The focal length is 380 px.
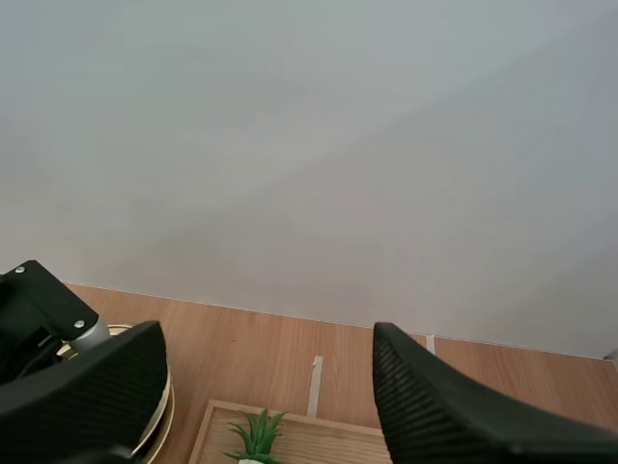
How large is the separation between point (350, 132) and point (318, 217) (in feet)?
0.372

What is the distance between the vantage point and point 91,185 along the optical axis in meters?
0.439

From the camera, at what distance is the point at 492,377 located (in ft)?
1.722

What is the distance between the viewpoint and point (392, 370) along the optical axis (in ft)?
0.308

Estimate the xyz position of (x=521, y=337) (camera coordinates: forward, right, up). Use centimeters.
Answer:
(54.1, 30.7, -14.9)

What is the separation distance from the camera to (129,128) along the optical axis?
37.2cm

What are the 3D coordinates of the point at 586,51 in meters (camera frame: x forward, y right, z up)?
(0.269, 0.200, 0.134)

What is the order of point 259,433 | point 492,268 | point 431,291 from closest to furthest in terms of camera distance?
point 259,433 → point 492,268 → point 431,291

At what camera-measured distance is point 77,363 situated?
81 mm

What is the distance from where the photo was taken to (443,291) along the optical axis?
1.607 ft

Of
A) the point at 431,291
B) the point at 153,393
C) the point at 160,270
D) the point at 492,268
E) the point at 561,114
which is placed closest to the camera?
the point at 153,393

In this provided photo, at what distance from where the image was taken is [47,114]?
373 mm

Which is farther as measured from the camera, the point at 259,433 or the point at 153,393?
the point at 259,433

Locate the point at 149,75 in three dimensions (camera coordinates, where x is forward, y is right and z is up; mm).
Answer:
(329, -144, 142)

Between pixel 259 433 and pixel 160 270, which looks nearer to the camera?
pixel 259 433

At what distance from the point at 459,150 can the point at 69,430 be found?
34.4 centimetres

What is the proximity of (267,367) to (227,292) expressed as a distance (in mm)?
126

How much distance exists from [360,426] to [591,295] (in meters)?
0.327

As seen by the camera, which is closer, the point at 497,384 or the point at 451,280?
the point at 451,280

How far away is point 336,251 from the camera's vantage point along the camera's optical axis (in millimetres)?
463

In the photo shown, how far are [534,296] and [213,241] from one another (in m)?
0.415

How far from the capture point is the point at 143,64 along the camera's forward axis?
32.2 cm

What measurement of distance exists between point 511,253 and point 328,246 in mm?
209
